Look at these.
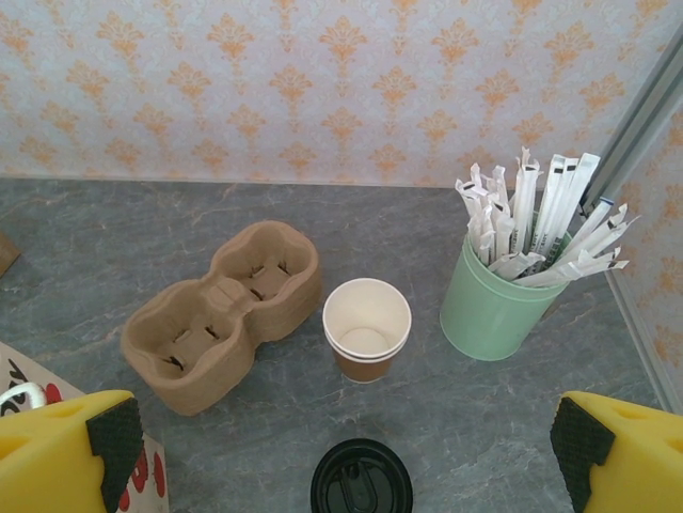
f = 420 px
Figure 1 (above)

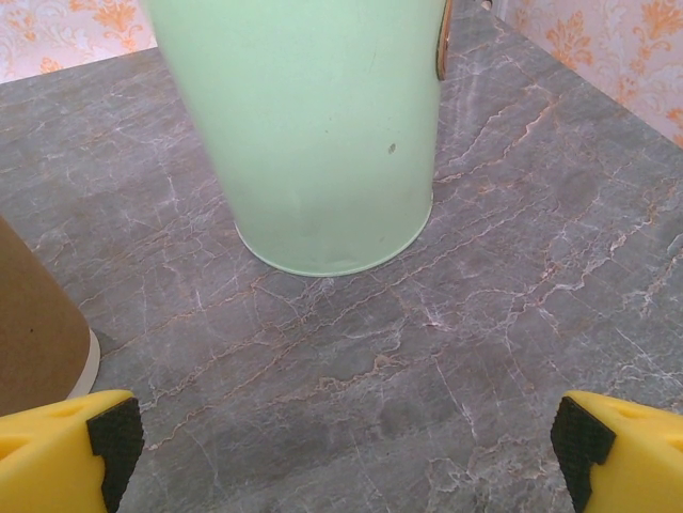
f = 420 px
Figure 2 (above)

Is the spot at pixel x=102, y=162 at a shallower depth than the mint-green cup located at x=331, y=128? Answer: no
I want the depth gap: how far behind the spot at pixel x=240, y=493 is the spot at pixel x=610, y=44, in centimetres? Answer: 17.8
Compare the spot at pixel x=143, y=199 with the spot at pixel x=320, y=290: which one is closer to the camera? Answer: spot at pixel x=320, y=290
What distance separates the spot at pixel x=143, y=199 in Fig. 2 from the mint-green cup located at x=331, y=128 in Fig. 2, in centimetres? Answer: 15.4
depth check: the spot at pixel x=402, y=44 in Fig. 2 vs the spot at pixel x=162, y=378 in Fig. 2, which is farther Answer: spot at pixel x=162, y=378 in Fig. 2
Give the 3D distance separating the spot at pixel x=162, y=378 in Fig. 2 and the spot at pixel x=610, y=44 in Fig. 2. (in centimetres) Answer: 38.1
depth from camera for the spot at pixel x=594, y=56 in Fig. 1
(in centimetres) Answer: 53.3
